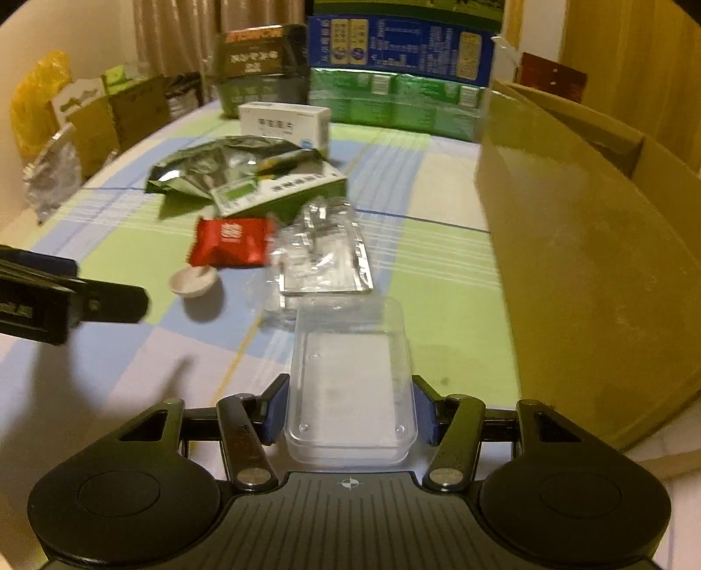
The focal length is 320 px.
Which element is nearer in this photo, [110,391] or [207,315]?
[110,391]

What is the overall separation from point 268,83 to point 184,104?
942mm

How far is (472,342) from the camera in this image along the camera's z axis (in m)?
0.194

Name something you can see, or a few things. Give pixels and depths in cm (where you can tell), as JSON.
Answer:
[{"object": "red packet", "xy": [232, 241], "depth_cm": 22.5}, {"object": "clear plastic box", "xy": [350, 372]}, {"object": "crumpled clear blister pack", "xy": [324, 250]}, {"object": "tall cardboard box", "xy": [591, 263], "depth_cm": 10.4}]

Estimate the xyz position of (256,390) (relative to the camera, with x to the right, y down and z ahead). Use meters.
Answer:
(-0.050, 0.045, 0.168)

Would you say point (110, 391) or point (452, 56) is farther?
point (452, 56)

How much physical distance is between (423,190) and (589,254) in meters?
0.236

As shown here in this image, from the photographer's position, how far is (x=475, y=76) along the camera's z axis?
1.158 feet

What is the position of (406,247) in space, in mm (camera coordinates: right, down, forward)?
(46, -45, 255)

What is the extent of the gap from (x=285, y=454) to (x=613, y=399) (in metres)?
0.129

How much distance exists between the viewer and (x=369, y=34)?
1.134ft

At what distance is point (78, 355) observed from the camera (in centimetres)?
17.3

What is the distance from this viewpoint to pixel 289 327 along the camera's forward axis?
199 mm

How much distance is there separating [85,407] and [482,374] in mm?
244

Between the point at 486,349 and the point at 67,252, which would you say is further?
the point at 67,252

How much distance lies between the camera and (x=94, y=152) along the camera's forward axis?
78.8cm

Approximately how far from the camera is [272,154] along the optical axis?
10.67 inches

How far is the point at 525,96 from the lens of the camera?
0.243 m
